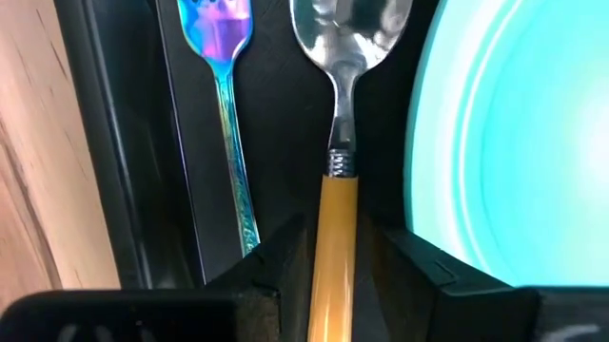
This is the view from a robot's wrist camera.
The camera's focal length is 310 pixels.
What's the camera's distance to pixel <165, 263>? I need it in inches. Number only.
4.6
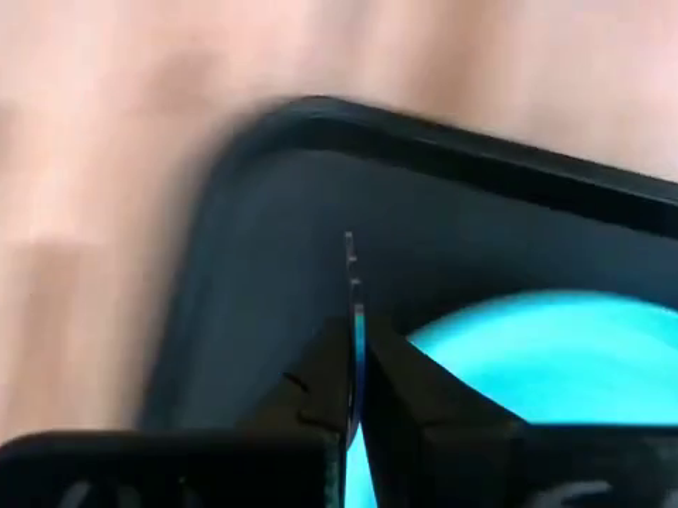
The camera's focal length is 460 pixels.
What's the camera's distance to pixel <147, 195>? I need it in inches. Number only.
9.3
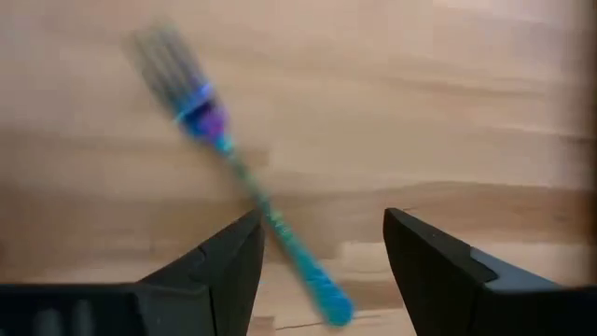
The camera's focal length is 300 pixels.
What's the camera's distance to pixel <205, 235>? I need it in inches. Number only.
7.2
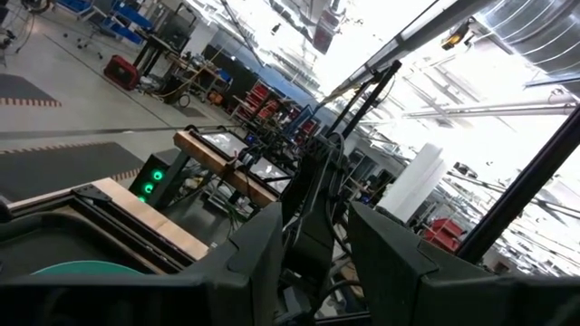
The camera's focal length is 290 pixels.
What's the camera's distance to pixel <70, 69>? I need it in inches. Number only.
157.4
